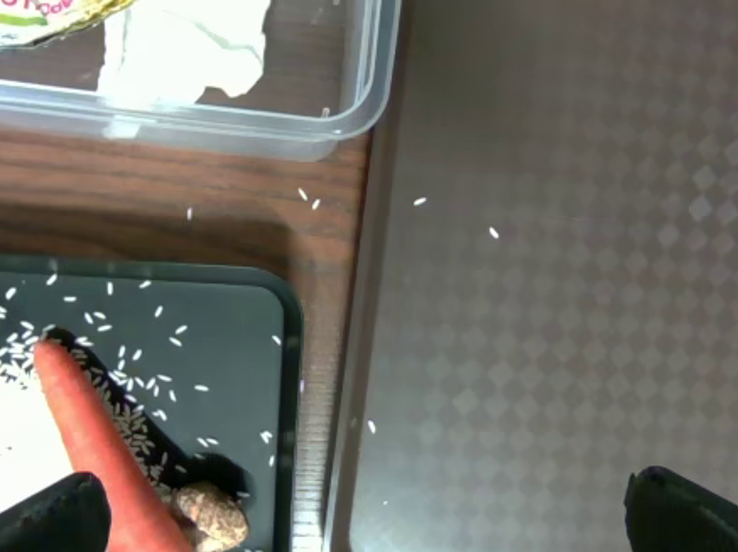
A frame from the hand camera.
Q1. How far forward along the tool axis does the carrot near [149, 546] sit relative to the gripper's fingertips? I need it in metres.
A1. 0.099 metres

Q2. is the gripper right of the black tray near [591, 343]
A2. No

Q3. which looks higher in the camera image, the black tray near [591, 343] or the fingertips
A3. The black tray near [591, 343]

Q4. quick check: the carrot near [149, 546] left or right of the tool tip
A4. Left

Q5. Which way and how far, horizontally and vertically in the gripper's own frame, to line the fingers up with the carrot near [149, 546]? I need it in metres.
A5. 0.097 metres to the left and 0.131 metres down

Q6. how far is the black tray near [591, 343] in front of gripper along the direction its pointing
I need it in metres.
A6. 0.200 metres

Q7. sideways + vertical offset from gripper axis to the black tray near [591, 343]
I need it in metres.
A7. 0.127 metres to the right and 0.085 metres down

